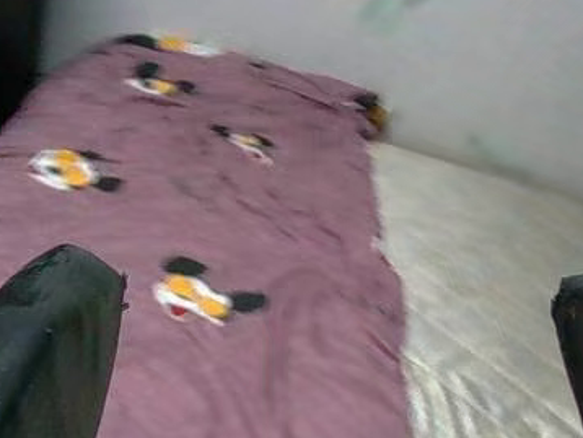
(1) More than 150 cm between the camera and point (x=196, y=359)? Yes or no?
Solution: no
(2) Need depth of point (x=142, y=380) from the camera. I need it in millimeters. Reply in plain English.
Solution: Along the camera's viewing axis, point (x=142, y=380) is 626 mm out.
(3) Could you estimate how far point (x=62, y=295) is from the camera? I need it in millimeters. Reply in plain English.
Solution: Point (x=62, y=295) is at a depth of 78 mm.
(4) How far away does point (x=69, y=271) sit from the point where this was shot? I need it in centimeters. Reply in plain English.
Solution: The distance from the camera to point (x=69, y=271) is 9 cm.
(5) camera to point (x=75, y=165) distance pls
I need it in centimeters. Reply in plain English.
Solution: In this image, the depth of point (x=75, y=165) is roughly 96 cm.
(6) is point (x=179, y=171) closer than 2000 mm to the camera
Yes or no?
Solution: yes
